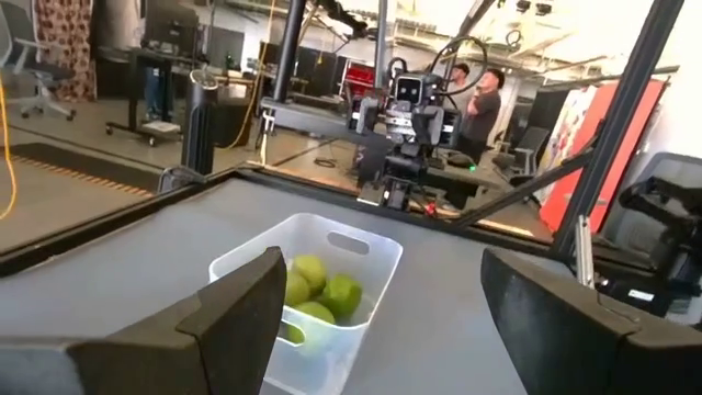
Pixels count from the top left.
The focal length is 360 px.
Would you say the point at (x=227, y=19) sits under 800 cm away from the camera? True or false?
True.
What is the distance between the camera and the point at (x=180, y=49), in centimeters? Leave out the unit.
442.8
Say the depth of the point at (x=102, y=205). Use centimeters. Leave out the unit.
239.1
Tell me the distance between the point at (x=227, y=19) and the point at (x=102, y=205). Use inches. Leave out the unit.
130.9
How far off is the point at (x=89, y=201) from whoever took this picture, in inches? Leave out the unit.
94.7
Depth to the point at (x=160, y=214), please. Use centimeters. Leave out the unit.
53.7
